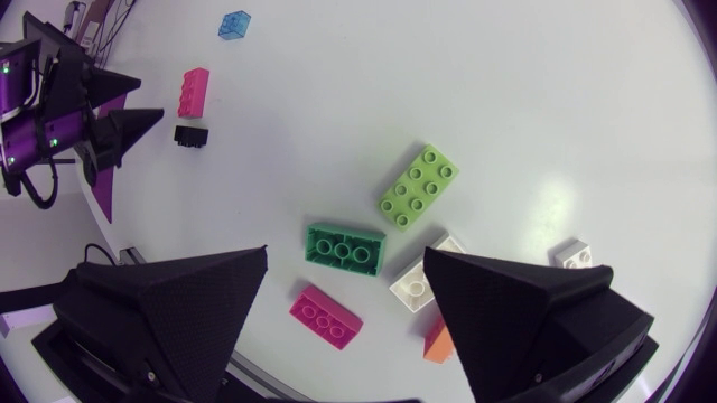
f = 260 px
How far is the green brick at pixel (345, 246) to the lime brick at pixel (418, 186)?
Best guess: 0.078 m.

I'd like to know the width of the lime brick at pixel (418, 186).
Best guess: 0.030 m.

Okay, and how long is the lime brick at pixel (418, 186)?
About 0.061 m, I think.

